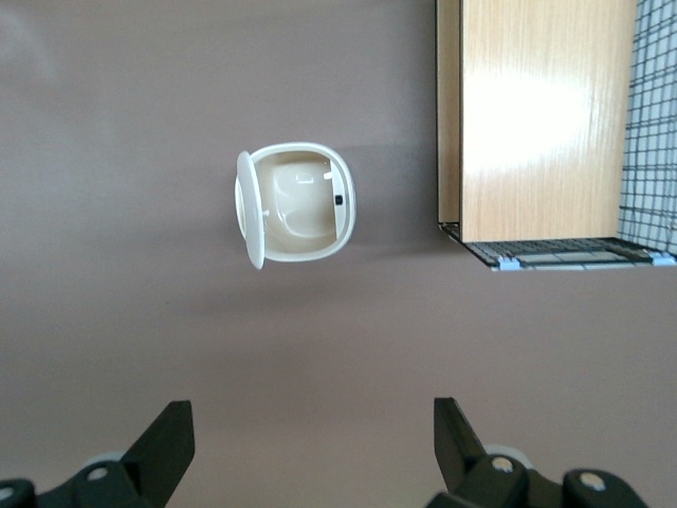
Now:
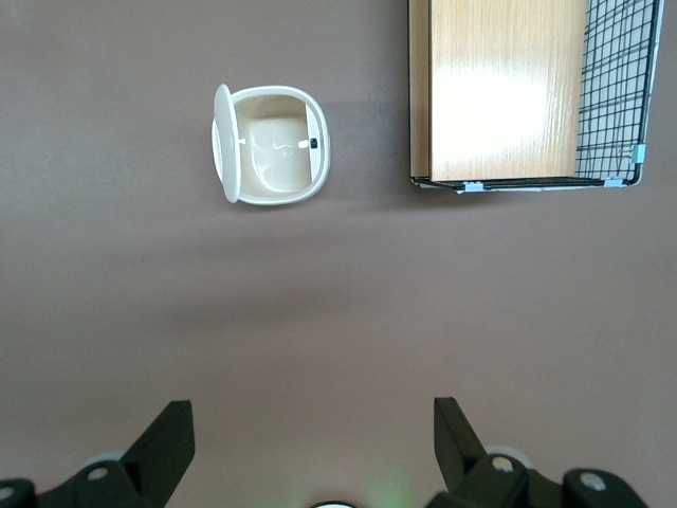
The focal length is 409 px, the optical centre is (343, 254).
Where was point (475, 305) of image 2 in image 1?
[505, 352]
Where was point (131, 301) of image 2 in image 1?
[156, 342]
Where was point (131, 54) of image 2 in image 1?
[155, 101]
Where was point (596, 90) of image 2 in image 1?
[642, 151]
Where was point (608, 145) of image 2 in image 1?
[657, 213]
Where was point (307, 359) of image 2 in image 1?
[330, 403]
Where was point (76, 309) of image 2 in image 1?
[103, 350]
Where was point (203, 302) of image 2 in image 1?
[226, 345]
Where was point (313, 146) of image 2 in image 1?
[338, 202]
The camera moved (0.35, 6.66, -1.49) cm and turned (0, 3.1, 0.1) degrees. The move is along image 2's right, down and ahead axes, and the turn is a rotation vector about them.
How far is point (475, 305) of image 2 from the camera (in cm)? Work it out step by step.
In image 1: (505, 352)
Lens distortion: small
Without the rotation = (505, 352) rotated by (0, -3.1, -0.1) degrees = (480, 350)
Shift in y = 350 - 305 = 45 px
Pixels from centre = 350 - 254 = 96 px
Depth = (focal length * move down - pixels from centre * move ahead) / shift = (409 * 6.66 - 96 * (-1.49)) / 45 = (2723.94 - (-143.04)) / 45 = 2866.98 / 45 = 63.7 cm
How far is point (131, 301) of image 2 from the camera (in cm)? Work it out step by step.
In image 1: (156, 342)
Lens distortion: small
Without the rotation = (156, 342) rotated by (0, -3.1, -0.1) degrees = (129, 345)
Shift in y = 345 - 301 = 44 px
Pixels from centre = 345 - 254 = 91 px
Depth = (focal length * move down - pixels from centre * move ahead) / shift = (409 * 6.66 - 91 * (-1.49)) / 44 = (2723.94 - (-135.59)) / 44 = 2859.53 / 44 = 65.0 cm
